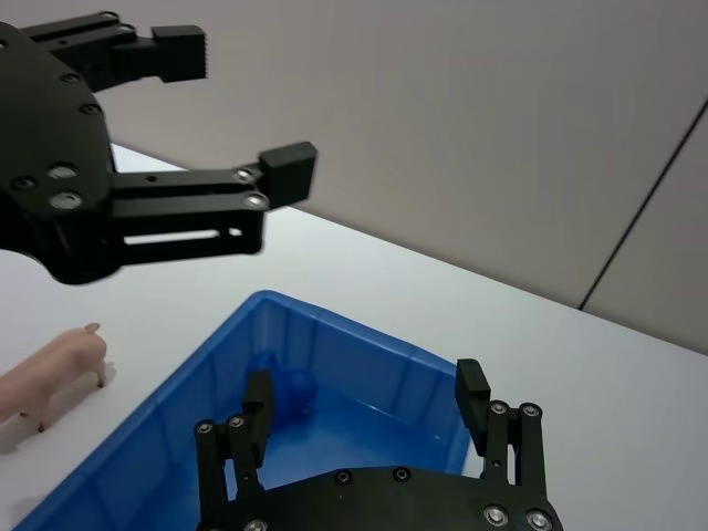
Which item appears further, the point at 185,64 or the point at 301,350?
the point at 301,350

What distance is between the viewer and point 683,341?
1.536 ft

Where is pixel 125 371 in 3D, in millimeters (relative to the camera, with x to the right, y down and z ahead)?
(-184, 85, 351)

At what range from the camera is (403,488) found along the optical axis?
0.094 meters

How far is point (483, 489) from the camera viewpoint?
9.2 cm

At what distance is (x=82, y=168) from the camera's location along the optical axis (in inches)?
4.64

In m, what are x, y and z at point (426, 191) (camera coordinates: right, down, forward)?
(0.086, -0.086, 0.503)

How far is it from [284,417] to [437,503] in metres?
0.258

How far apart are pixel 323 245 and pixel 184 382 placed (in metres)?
0.284

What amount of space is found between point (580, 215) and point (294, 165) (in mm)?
397

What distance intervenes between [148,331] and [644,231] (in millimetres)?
481

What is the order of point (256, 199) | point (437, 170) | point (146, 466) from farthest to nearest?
point (437, 170)
point (146, 466)
point (256, 199)

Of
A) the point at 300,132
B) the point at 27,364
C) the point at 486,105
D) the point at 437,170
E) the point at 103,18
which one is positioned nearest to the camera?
the point at 103,18

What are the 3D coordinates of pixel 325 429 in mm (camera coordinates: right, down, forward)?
(-20, 123, 327)

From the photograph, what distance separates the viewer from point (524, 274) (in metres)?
0.505

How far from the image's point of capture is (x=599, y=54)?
36.9 cm

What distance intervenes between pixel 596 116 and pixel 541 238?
13.4cm

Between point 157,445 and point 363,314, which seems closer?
point 157,445

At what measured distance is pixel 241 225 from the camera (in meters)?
0.135

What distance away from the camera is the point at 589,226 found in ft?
1.467

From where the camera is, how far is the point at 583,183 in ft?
1.403

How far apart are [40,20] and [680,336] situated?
0.873 meters
